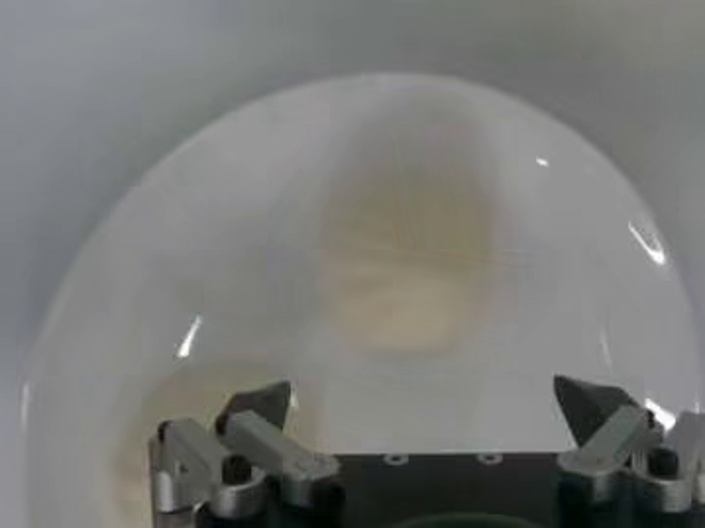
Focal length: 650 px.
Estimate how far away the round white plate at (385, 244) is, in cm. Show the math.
True size ≈ 28.7 cm
Edge pixels: (28, 415), (636, 196)
Apparent size = √((636 − 28)² + (415 − 196)²) = 646 px
Distance from the camera = focal length × true size / apparent size = 650 × 28.7 / 646 = 28.9 cm
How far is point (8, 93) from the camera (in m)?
0.26
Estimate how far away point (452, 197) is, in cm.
30.6
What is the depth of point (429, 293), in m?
0.31
